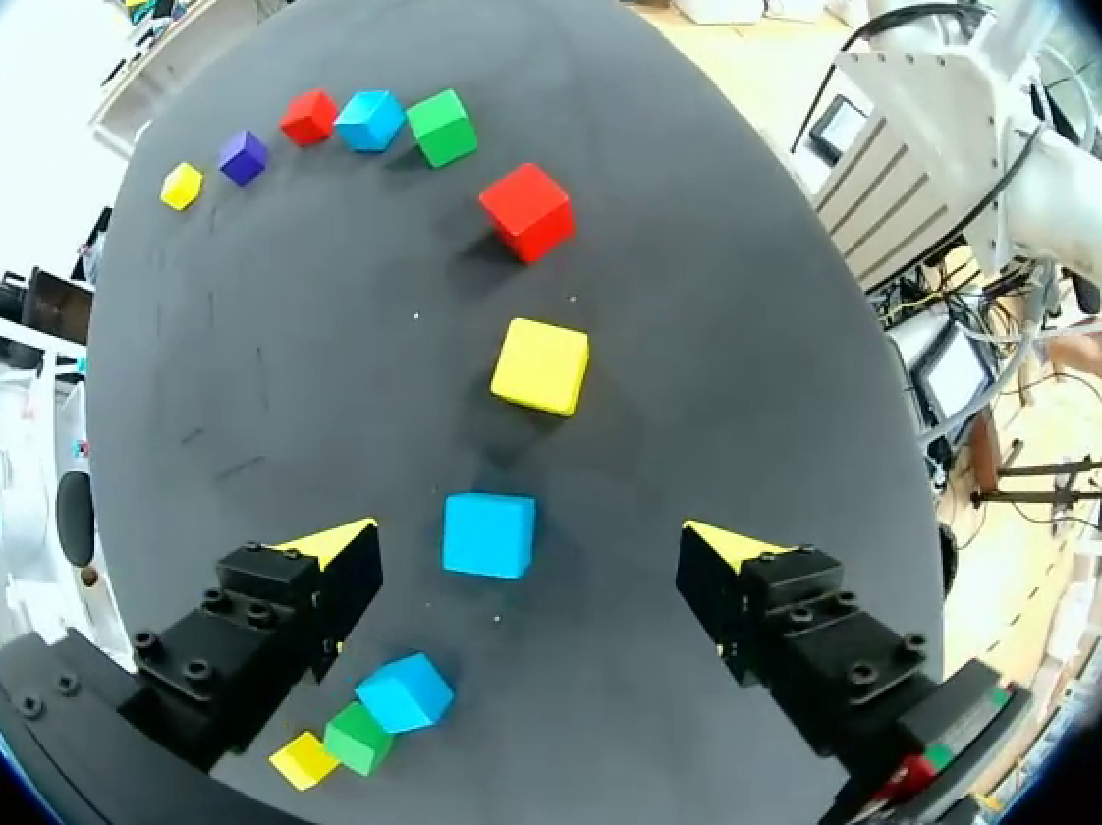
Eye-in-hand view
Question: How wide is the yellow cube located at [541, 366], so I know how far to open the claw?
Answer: About 32 mm.

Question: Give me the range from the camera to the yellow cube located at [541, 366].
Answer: About 154 mm.

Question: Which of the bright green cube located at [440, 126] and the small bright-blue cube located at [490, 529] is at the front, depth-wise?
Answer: The small bright-blue cube.

